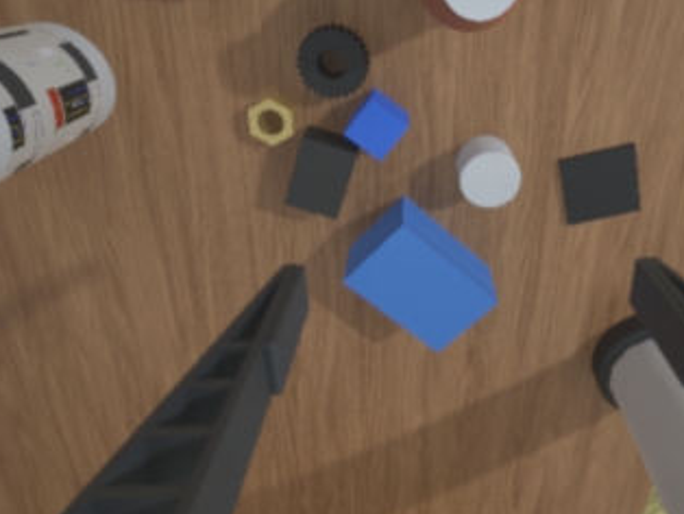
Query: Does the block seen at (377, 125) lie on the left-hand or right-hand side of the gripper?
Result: Left.
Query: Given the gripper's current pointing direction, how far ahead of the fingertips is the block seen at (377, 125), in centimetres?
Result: Approx. 19.6 centimetres.
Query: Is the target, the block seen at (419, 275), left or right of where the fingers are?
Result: Left.
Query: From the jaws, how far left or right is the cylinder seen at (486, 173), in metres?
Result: 0.030 metres to the right.
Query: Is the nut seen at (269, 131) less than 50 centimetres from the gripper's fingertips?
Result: Yes.
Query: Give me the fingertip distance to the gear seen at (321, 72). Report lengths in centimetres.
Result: Approx. 21.6 centimetres.
